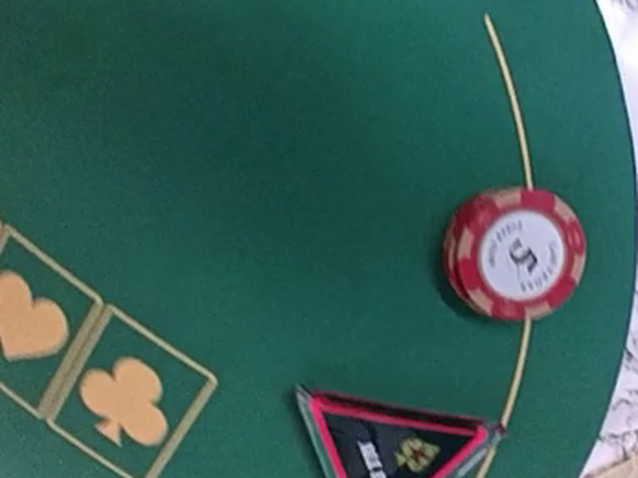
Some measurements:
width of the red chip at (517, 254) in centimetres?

4.3 cm

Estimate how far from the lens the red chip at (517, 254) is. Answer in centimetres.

18.3 cm

